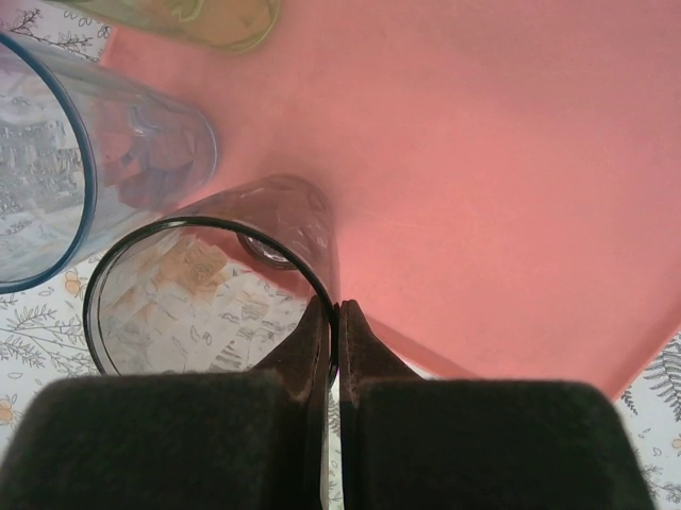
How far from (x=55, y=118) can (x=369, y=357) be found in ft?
0.90

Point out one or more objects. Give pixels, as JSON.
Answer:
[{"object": "smoky grey glass", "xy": [279, 213]}]

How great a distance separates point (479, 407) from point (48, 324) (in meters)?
0.35

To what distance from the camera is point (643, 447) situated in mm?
293

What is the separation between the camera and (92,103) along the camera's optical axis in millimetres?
127

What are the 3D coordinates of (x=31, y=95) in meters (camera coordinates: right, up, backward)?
(-0.192, 0.098, -0.256)

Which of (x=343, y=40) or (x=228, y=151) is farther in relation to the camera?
(x=228, y=151)

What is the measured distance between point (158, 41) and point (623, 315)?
13.08 inches

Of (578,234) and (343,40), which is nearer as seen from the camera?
(343,40)

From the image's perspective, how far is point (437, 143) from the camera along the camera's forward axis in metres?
0.25

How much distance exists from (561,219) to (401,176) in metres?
0.10

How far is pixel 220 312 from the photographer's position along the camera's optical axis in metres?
0.19

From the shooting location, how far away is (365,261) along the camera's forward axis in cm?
26.9

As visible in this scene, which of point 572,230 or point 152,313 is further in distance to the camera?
point 572,230

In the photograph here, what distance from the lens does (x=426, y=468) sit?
0.101 feet

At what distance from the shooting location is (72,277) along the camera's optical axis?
28.9 cm

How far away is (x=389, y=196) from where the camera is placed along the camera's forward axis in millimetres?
257

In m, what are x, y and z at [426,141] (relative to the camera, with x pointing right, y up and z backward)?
(0.049, 0.066, -0.247)
